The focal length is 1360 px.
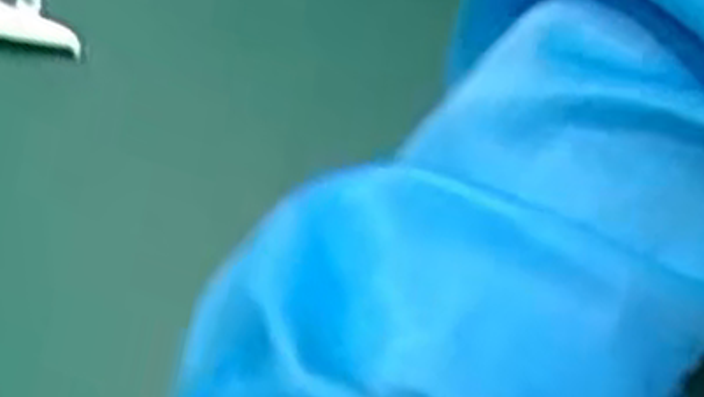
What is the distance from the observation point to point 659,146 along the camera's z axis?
0.947ft

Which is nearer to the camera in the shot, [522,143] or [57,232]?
[522,143]

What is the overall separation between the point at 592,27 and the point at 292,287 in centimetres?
9.0

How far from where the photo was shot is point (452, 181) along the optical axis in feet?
0.96

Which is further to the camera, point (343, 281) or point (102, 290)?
point (102, 290)

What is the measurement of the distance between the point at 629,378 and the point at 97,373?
223 millimetres

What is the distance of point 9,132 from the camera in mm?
423

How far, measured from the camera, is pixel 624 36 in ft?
0.99

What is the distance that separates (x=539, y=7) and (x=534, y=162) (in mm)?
48

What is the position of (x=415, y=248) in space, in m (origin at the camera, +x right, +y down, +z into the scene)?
(0.013, 0.010, 0.285)

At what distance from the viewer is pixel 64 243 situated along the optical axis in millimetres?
446

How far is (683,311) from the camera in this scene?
0.30 m

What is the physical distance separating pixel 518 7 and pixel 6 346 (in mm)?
226

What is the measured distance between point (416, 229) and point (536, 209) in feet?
0.08

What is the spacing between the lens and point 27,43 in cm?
40.4

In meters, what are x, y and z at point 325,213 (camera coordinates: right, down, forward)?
(-0.006, 0.003, 0.291)

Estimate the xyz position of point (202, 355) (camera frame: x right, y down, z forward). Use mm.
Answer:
(-32, 33, 292)

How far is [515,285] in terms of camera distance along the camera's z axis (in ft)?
0.92

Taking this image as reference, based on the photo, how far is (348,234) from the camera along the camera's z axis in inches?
11.36

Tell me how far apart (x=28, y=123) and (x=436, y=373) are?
19.3 cm
